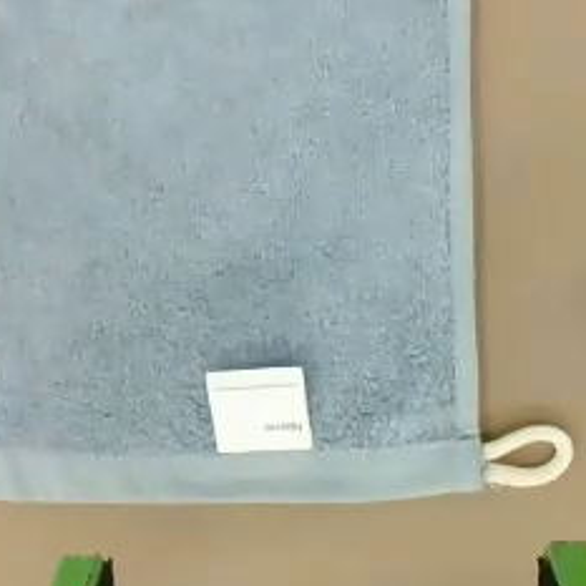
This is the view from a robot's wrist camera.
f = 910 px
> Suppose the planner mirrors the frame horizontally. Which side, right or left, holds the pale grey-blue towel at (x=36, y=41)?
right
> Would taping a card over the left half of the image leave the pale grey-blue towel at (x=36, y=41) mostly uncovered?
no
